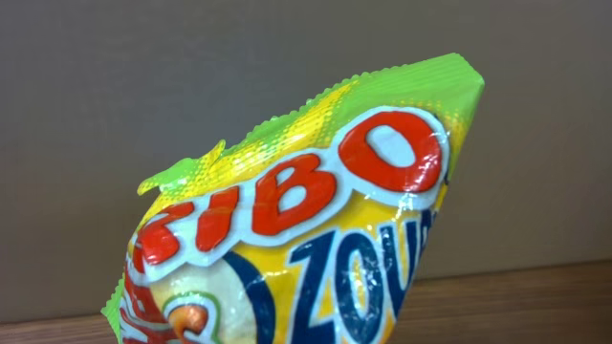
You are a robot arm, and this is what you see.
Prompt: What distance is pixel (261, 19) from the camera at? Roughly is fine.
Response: 17 cm.

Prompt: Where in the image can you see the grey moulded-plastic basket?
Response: Not in frame.

